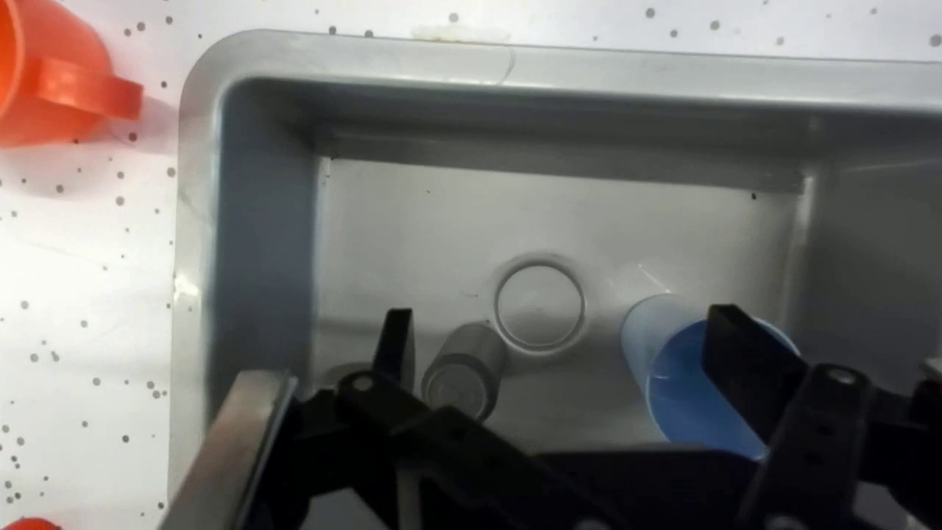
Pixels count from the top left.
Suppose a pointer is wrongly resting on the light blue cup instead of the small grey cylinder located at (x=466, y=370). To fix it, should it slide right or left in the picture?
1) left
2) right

1) left

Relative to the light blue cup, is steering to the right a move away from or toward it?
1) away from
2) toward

2) toward

